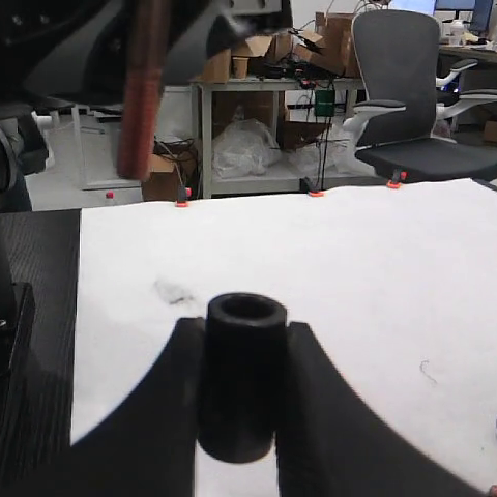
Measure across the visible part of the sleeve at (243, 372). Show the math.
Actual size ≈ 3.8 cm
Edge pixels: (234, 463), (252, 293)
Size in the image = √((252 - 234)² + (463 - 293)²) = 171 px
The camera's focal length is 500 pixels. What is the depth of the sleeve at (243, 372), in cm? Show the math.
Distance = focal length × actual size / size in the image = 500 × 3.8 / 171 = 11.1 cm
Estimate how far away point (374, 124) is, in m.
2.093
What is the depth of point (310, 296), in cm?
47.6
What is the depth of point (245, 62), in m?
2.263
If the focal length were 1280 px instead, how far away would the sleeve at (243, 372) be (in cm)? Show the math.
Distance = focal length × actual size / size in the image = 1280 × 3.8 / 171 = 28.4 cm
